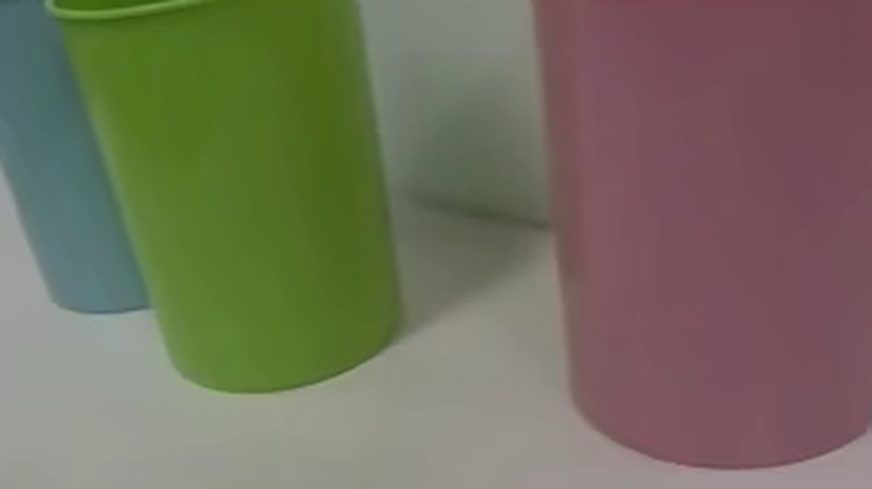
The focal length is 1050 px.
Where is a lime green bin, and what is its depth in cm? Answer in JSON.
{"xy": [235, 126], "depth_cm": 51.5}
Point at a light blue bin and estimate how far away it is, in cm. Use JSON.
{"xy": [19, 73], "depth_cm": 63.2}
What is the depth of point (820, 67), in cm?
36.9
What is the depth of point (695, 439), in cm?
47.4
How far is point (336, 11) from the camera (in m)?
0.52
